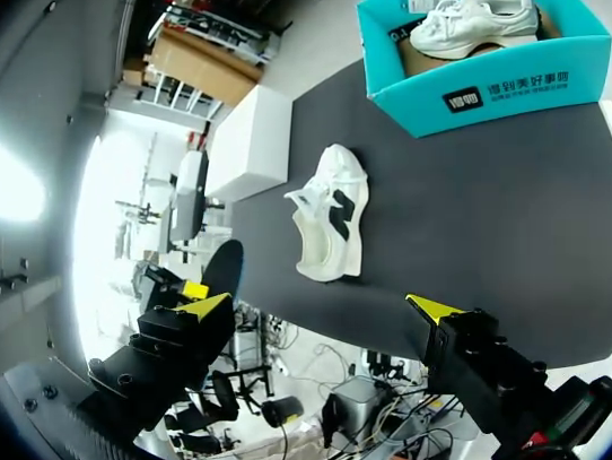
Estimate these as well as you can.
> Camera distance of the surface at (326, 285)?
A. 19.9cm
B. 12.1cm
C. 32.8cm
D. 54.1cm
D.
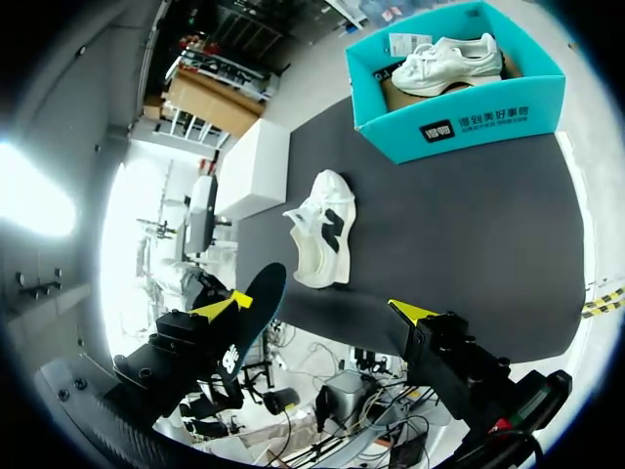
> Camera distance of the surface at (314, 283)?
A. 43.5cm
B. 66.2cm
A.
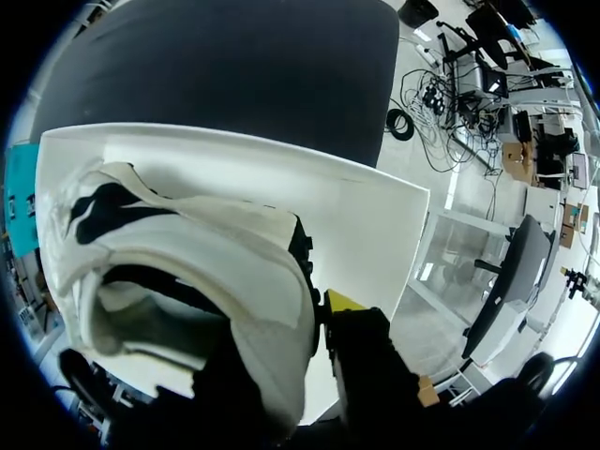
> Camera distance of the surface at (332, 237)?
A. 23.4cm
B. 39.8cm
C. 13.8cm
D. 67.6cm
A.
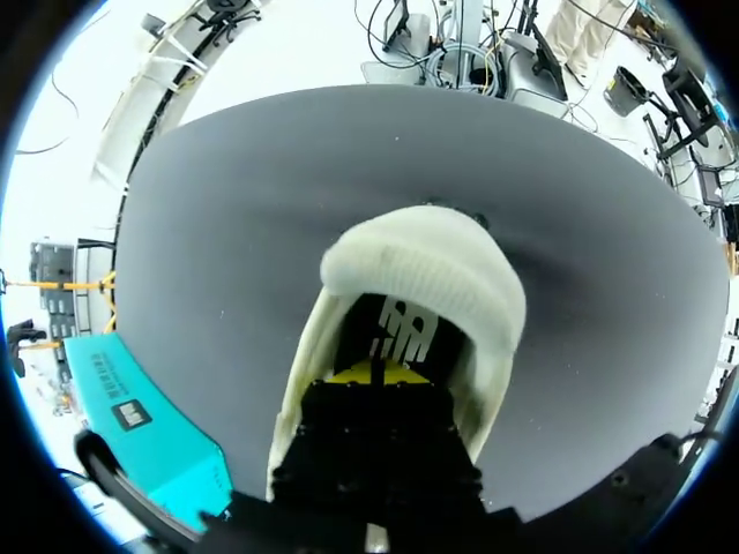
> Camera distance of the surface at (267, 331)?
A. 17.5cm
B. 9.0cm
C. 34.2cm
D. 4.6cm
A.
